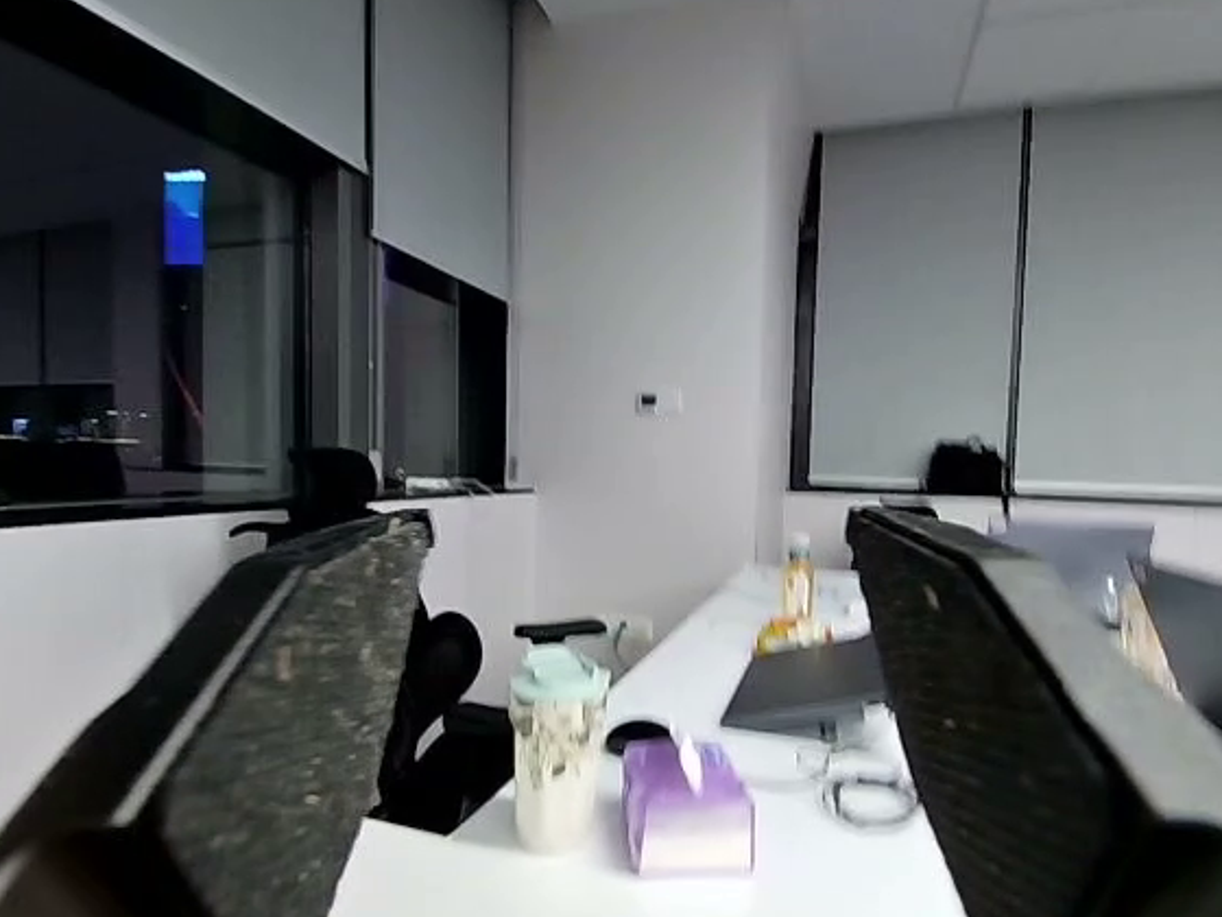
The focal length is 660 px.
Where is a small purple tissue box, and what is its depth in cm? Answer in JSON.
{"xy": [688, 811], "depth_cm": 52.7}
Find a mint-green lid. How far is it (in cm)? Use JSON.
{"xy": [559, 675], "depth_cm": 56.0}
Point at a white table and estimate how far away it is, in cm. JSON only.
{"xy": [817, 909], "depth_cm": 49.5}
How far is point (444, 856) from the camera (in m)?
0.540
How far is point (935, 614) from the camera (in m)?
0.074
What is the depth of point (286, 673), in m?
0.064
